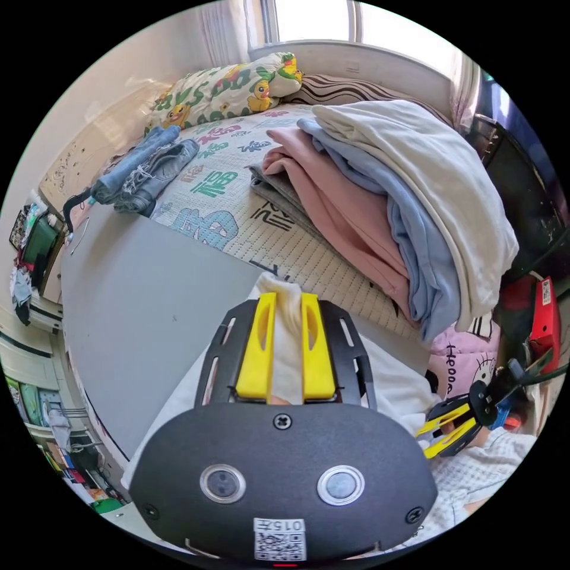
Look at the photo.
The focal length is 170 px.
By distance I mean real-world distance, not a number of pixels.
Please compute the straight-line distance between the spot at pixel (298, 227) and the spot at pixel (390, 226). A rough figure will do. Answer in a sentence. I'd say 6 inches.
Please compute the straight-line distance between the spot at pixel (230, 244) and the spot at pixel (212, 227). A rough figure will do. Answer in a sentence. I'd say 3 inches.
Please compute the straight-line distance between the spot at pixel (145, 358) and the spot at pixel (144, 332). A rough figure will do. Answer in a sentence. I'd say 2 inches.
